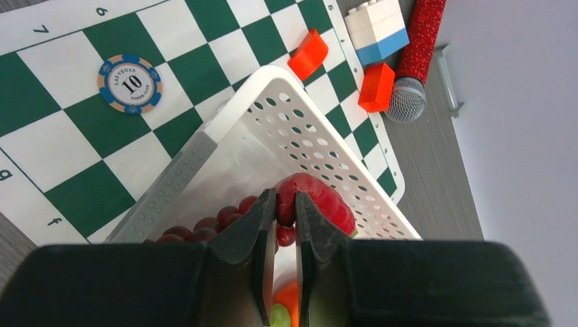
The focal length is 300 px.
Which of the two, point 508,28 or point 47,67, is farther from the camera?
point 508,28

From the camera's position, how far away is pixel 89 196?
0.619 ft

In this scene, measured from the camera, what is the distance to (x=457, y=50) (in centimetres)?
46.2

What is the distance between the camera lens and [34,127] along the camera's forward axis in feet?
0.563

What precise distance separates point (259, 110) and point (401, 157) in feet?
0.853

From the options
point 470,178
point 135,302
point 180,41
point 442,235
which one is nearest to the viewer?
point 135,302

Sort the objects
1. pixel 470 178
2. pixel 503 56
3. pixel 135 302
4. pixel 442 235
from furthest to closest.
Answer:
pixel 470 178 → pixel 442 235 → pixel 503 56 → pixel 135 302

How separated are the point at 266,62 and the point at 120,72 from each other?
0.122m

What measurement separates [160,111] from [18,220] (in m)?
0.105

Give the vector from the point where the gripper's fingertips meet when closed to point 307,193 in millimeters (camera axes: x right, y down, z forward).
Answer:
(12, -4, -3)

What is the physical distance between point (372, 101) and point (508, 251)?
31.7 cm

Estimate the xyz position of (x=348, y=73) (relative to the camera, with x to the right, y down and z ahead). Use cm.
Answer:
(6.8, -10.4, 33.8)

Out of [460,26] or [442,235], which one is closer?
[460,26]

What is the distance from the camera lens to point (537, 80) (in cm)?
41.4

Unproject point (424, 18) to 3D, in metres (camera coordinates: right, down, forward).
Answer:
(0.180, -0.193, 0.386)

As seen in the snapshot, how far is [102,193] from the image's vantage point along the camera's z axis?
193mm

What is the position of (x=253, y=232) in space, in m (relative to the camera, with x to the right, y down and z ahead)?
(-0.011, 0.022, 0.094)

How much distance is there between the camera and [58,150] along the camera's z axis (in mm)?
179

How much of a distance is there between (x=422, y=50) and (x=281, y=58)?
8.01 inches

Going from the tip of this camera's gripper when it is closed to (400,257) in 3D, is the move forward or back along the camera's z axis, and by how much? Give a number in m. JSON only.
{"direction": "back", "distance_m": 0.116}

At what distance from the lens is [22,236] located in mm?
170

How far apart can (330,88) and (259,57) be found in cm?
9.3

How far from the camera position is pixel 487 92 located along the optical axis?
1.536ft

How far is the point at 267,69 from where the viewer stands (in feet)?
0.562

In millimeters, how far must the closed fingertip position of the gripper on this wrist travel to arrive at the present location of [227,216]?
76

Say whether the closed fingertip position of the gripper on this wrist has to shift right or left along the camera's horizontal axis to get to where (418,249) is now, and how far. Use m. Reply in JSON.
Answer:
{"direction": "right", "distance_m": 0.018}

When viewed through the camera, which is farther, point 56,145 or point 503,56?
point 503,56
